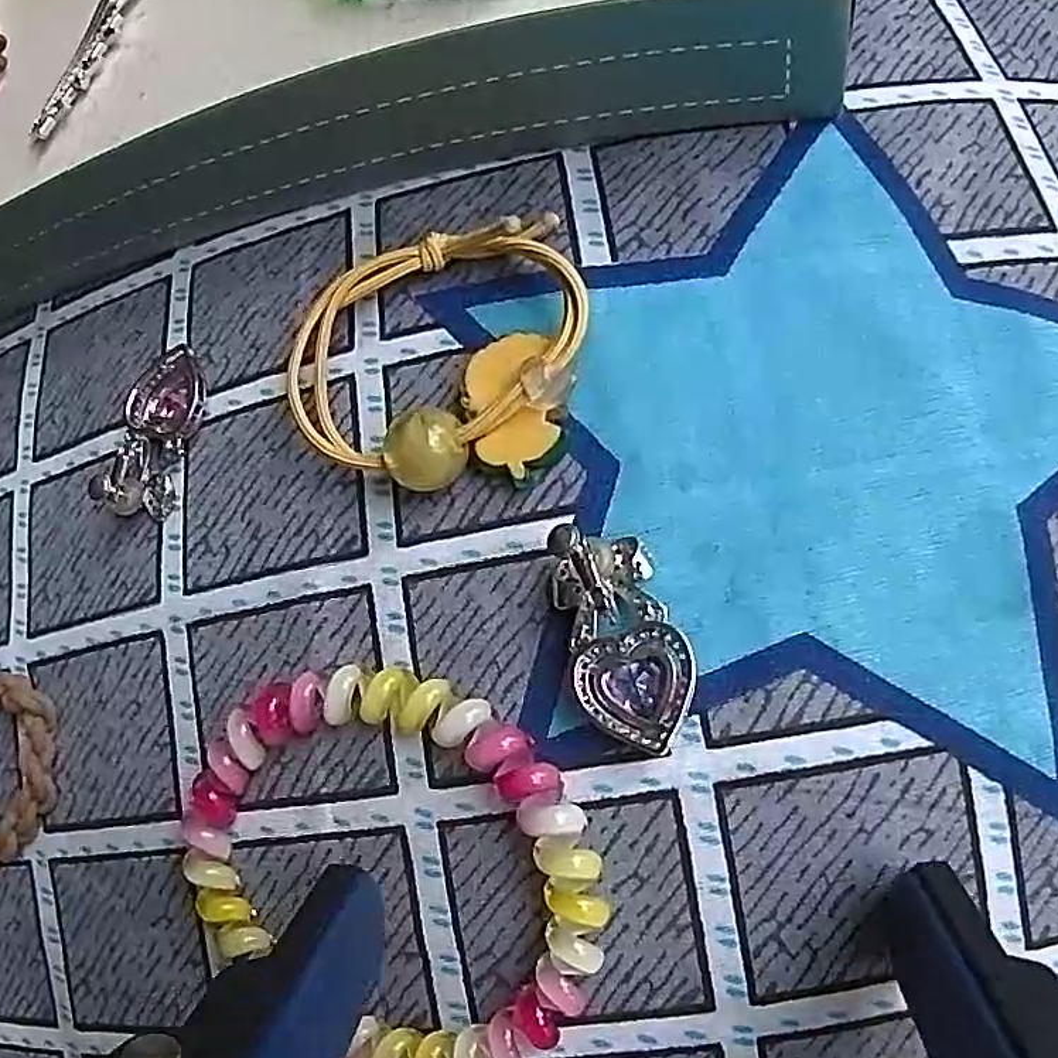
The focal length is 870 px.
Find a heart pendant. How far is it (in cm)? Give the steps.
Position in the image: (628, 682)
Edges: (573, 648), (687, 703)
Apparent span = √((687 − 573)² + (703 − 648)²) = 127 px
True span ≈ 1.8 cm
Distance from the camera = focal length × true span ÷ apparent span = 870 × 1.8 ÷ 127 = 12.3 cm
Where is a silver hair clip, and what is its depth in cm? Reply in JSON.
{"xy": [164, 402], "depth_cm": 14.4}
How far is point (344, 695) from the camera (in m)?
0.128
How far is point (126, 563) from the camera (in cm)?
14.6
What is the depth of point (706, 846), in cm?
12.6
